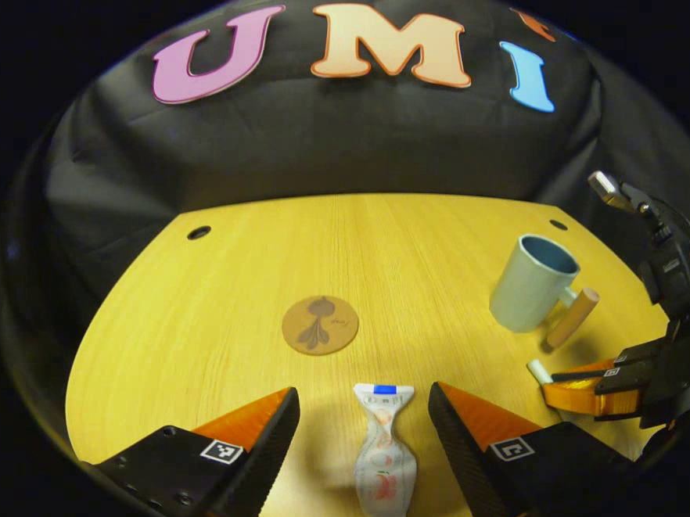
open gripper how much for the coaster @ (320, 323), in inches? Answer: 3.1 inches
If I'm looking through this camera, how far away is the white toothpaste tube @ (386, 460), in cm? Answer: 13.4 centimeters
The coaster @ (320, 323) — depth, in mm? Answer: 254 millimeters
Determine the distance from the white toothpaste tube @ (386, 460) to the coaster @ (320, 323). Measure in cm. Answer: 16.4 centimeters
